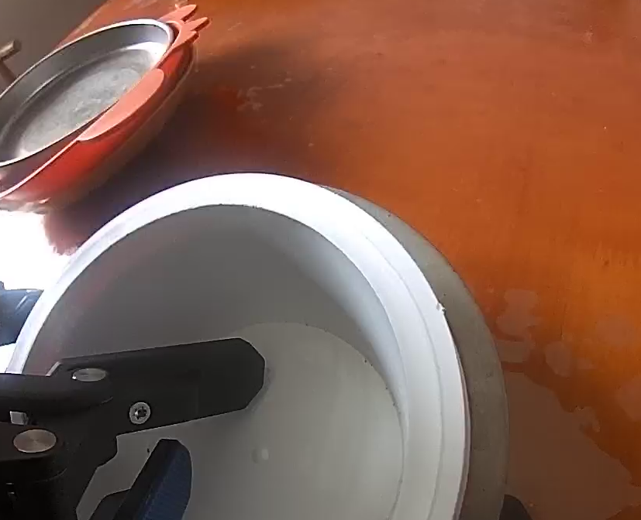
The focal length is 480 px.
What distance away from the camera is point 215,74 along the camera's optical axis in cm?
28.0

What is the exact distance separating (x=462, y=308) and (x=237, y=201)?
1.99 inches

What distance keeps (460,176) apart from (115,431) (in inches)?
5.89

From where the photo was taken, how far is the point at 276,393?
0.120m

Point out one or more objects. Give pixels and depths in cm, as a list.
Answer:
- white bowl (309,275): 10.6 cm
- metal bowl (479,399): 7.6 cm

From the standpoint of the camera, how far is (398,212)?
177 millimetres

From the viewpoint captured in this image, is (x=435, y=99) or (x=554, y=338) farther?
(x=435, y=99)

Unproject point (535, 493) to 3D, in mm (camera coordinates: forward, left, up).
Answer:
(109, -59, -62)

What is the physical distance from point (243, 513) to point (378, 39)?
248 mm

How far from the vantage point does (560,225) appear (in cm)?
15.5

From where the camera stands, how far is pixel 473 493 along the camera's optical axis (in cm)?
7.0

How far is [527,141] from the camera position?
18.2cm

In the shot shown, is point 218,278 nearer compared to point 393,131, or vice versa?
point 218,278

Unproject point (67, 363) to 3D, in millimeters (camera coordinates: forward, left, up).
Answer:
(89, 53, -20)

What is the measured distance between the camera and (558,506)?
4.14 inches

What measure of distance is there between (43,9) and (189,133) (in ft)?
3.928

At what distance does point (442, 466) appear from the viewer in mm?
65
